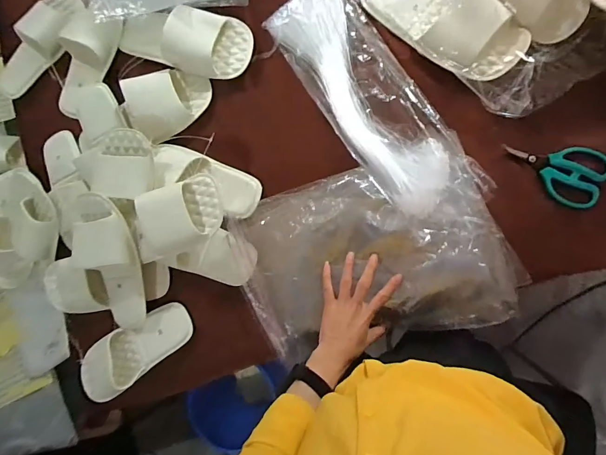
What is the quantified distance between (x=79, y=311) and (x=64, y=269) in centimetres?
7.9

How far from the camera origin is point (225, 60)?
25.28 inches

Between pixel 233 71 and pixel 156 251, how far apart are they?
33.5cm

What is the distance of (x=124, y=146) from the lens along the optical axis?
603 mm

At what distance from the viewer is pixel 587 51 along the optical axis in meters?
0.546

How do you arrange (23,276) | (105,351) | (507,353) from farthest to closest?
1. (507,353)
2. (23,276)
3. (105,351)

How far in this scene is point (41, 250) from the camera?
0.684 m

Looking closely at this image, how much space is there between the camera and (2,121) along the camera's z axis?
83.2 centimetres

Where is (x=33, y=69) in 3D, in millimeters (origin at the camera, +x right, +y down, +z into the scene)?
(-552, -323, 755)

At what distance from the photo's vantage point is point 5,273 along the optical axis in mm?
757

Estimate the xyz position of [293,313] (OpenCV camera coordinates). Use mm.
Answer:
(-16, 139, 594)

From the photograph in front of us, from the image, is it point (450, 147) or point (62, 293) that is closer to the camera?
point (450, 147)

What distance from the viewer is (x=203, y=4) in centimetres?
64.4

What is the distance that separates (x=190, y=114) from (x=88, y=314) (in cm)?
39.5

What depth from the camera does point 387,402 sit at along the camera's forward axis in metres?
0.381

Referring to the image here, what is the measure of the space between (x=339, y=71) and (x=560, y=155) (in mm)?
360

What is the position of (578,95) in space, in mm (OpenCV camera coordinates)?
(409, -195, 547)

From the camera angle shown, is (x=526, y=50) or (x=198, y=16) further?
(x=198, y=16)

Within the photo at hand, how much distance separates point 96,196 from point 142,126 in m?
0.144

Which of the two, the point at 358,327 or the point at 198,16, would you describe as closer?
the point at 358,327

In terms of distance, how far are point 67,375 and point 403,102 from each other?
78.8 cm

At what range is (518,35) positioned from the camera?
1.816 ft

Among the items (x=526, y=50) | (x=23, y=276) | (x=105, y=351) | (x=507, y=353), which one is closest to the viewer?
(x=526, y=50)
